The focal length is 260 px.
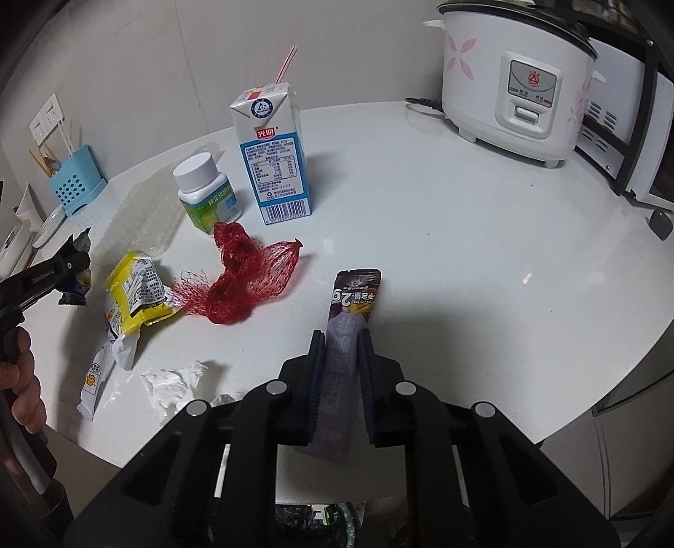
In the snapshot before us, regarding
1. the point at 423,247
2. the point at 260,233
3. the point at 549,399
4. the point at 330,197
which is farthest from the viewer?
the point at 330,197

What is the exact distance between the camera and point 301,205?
0.205m

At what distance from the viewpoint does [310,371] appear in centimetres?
8.4

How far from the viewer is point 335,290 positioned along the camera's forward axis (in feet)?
0.472

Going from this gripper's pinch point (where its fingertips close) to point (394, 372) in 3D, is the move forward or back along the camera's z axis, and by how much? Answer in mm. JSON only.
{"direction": "back", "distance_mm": 45}

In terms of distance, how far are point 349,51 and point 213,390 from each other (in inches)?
20.40

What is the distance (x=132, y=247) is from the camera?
0.225 meters

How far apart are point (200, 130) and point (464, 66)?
1.576ft

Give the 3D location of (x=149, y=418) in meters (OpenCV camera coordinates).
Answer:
(-0.127, 0.094, 0.115)

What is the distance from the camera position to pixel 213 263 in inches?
7.59

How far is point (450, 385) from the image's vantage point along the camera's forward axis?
122mm

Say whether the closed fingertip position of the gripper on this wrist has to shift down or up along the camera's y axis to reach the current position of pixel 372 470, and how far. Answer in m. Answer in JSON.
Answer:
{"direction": "down", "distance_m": 0.059}

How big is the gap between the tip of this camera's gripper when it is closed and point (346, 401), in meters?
0.032

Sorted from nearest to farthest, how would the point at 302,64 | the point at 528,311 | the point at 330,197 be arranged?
the point at 528,311, the point at 330,197, the point at 302,64

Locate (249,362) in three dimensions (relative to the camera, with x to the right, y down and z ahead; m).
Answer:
(-0.055, 0.051, 0.140)

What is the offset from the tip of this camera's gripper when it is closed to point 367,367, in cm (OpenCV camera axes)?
(0.7, -0.4, -4.2)

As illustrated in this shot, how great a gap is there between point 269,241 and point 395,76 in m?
0.423

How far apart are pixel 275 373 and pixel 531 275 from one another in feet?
0.621

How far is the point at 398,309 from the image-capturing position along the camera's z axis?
0.155 metres

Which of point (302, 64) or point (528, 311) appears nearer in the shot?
point (528, 311)

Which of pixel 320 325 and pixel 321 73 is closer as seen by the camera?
pixel 320 325

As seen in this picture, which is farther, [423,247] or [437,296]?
[423,247]

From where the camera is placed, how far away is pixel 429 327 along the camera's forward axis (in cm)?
14.5

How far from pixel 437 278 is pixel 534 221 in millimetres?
131

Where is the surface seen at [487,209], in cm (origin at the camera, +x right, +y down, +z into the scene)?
(13.2, -6.0, 20.7)

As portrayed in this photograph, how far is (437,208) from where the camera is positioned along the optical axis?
210 millimetres

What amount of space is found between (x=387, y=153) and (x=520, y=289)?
21.0 centimetres
